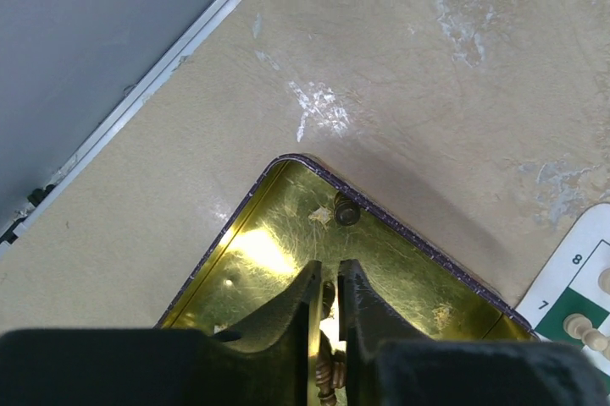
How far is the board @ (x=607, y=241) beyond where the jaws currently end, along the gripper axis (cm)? 5.8cm
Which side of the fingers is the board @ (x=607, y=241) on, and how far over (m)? right: 0.170m
